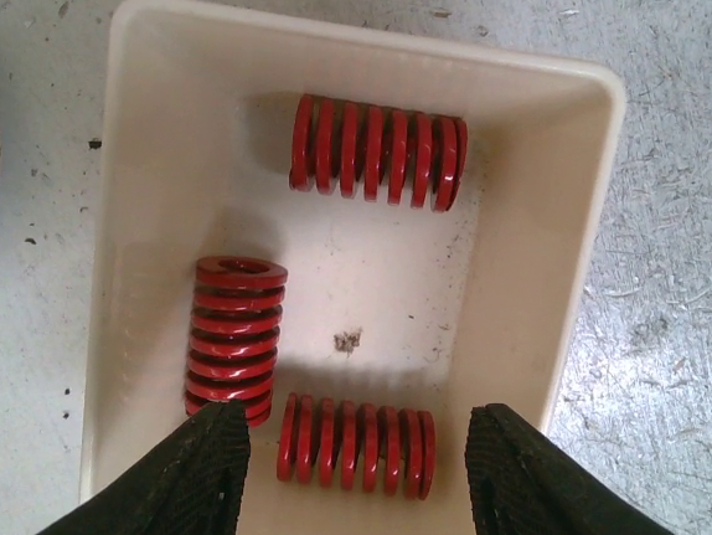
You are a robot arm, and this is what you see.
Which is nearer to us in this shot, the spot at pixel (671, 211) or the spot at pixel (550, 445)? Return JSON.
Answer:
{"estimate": "spot at pixel (550, 445)"}
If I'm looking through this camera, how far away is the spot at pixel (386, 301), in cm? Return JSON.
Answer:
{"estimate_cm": 17.7}
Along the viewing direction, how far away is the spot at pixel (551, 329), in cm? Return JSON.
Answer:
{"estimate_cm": 11.3}
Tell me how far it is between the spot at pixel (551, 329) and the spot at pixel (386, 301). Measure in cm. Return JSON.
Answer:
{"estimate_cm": 7.3}
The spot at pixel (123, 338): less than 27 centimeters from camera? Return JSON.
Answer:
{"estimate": true}
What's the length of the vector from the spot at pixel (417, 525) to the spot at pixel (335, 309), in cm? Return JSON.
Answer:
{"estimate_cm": 7.7}
